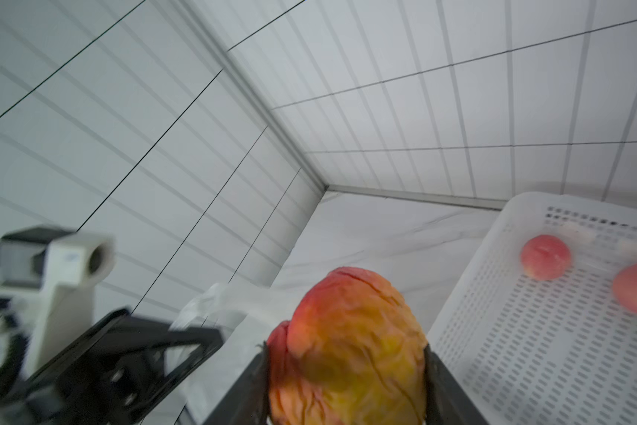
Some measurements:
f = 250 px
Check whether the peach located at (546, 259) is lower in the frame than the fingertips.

No.

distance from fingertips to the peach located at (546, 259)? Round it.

0.42 metres.

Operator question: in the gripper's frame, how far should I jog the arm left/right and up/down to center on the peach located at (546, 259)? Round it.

Right 0.31 metres, then down 0.13 metres.

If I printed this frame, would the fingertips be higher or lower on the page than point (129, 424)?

Higher.

